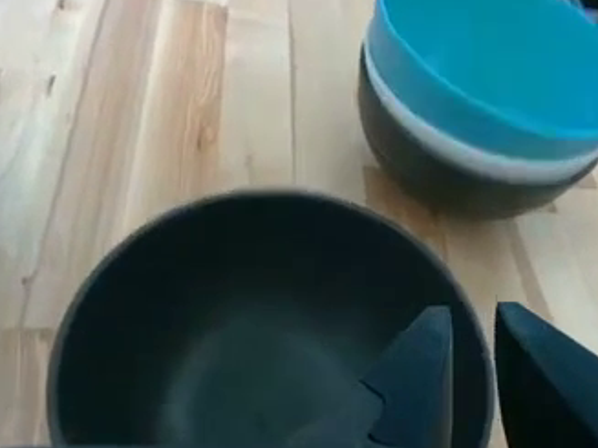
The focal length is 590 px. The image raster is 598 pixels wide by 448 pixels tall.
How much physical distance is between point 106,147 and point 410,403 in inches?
12.47

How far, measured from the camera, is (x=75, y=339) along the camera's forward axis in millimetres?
212

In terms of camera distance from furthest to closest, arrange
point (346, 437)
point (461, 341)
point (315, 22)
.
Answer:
point (315, 22) > point (461, 341) > point (346, 437)

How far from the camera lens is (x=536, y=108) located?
356mm

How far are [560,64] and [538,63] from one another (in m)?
0.015

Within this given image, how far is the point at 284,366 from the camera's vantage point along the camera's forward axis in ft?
0.917

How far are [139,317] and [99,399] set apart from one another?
0.034 m

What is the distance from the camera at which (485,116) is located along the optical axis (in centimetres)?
26.2

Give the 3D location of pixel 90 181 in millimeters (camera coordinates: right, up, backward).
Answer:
(-107, 22, -337)

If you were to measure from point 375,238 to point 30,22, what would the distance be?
275 mm

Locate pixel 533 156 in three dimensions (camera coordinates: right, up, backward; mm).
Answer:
(112, 33, -271)

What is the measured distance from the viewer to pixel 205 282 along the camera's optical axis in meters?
0.264

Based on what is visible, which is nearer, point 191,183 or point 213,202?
point 213,202

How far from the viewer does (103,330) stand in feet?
0.743

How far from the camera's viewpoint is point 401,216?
358mm

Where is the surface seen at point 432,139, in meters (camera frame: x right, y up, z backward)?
(0.066, 0.042, -0.288)

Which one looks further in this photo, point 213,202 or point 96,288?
point 213,202

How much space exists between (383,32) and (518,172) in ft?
0.315

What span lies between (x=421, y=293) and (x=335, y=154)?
0.145 meters

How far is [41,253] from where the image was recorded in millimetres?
308

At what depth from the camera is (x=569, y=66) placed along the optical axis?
0.337 metres

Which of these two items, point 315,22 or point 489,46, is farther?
point 315,22

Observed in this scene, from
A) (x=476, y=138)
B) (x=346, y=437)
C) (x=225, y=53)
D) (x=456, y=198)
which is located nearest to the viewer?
(x=346, y=437)
